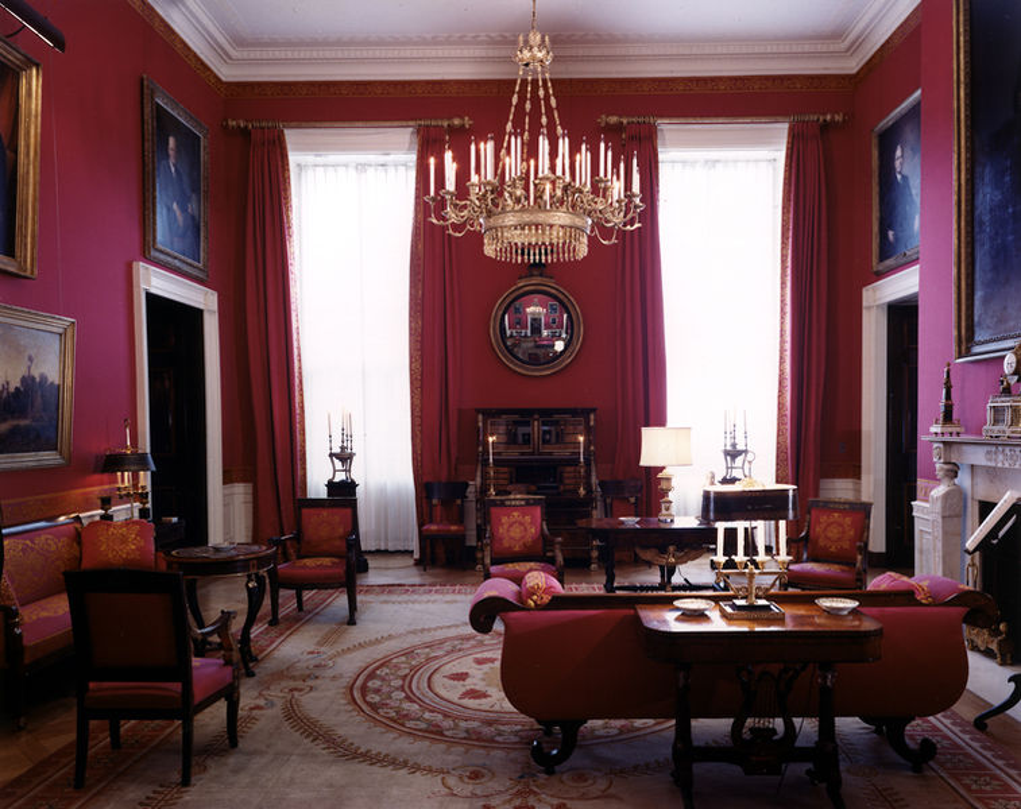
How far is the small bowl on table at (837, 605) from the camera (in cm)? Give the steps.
Edges: (814, 602), (858, 605)
True size ≈ 18.5 cm
Apparent size = sqrt((858 - 814)^2 + (605 - 602)^2) = 44 px
Focal length ≈ 730 px
Distance from the camera = focal length * true size / apparent size = 730 * 18.5 / 44 = 306.9 cm
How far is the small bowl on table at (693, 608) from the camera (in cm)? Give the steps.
Edges: (673, 605), (714, 605)
True size ≈ 18.3 cm
Apparent size = 714 - 673 = 41 px
Distance from the camera = focal length * true size / apparent size = 730 * 18.3 / 41 = 325.8 cm
